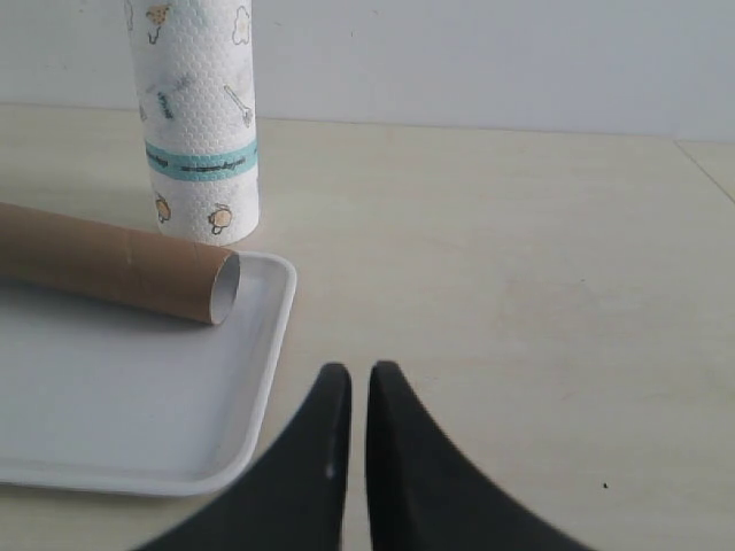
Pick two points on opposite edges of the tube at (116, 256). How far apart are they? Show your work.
Physical size: about 4.9 cm
Edges: (107, 301), (123, 227)
Size in the image = sqrt((123 - 107)^2 + (301 - 227)^2) = 76 px
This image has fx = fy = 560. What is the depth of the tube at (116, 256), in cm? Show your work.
Depth = focal length * physical size / size in the image = 560 * 4.9 / 76 = 36.1 cm
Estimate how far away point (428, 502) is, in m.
0.069
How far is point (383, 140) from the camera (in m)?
0.635
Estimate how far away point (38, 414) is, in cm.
31.2
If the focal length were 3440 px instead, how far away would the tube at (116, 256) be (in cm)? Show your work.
Depth = focal length * physical size / size in the image = 3440 * 4.9 / 76 = 221.8 cm
